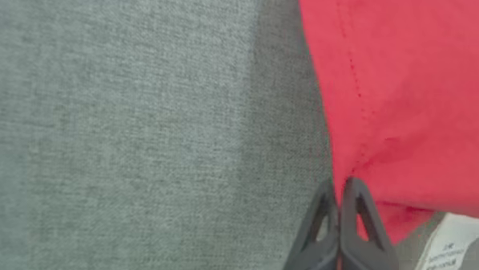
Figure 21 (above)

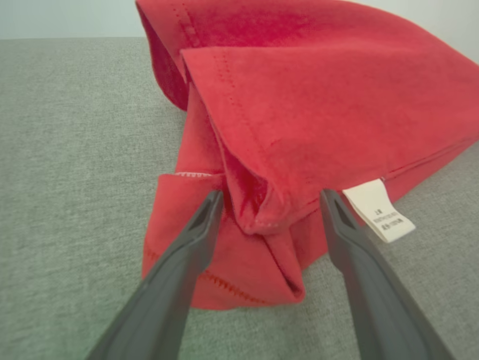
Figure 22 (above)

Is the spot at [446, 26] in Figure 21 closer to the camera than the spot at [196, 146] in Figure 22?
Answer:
No
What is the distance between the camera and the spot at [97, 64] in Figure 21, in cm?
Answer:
Approx. 13.5 centimeters
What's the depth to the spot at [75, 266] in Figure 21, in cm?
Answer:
Approx. 12.0 centimeters
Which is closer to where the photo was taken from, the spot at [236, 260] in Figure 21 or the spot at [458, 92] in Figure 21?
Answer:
The spot at [236, 260] in Figure 21
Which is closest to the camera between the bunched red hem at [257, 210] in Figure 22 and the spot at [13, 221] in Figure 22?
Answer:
The bunched red hem at [257, 210] in Figure 22
